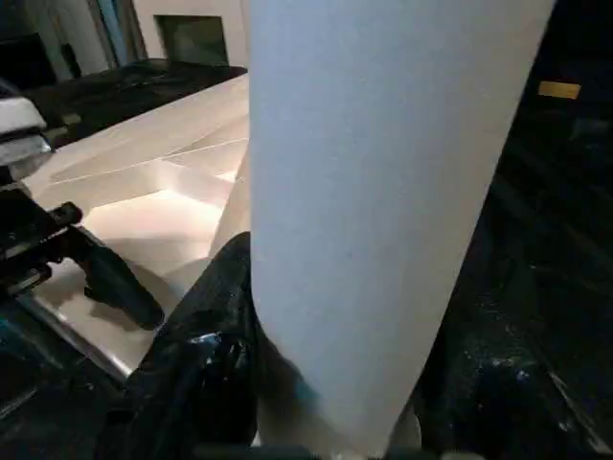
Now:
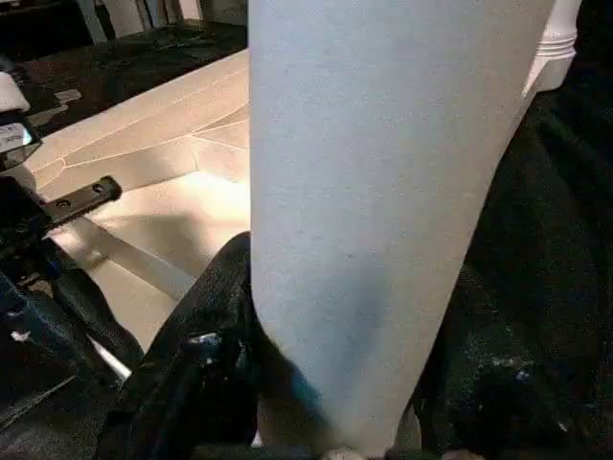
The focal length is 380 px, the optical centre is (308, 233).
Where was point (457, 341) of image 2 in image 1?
on the gripper
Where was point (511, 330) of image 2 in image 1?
on the gripper
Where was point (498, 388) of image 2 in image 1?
on the gripper
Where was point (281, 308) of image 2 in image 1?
on the gripper
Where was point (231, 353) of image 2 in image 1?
on the gripper
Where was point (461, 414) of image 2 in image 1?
on the gripper
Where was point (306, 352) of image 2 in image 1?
moved
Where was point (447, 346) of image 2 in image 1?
on the gripper
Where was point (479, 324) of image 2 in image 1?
on the gripper
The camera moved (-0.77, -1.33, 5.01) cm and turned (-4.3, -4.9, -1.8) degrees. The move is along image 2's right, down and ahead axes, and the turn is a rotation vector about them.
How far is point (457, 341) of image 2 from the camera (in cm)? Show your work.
Same point in image 1: it moves with the camera, so can't triangulate
Depth ~ 7.2 cm
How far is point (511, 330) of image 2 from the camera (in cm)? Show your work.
Same point in image 1: it moves with the camera, so can't triangulate
Depth ~ 7.0 cm
